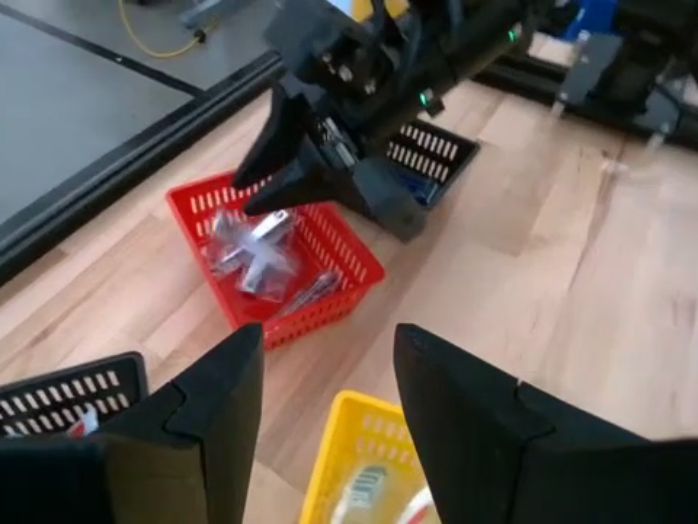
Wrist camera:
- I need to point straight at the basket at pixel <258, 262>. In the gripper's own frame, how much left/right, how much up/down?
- left by 1.4 inches and down by 2.9 inches
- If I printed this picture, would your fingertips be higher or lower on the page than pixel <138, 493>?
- higher
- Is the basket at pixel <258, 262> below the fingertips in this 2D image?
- no
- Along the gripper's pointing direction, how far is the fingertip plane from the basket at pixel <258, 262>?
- roughly 10.6 inches
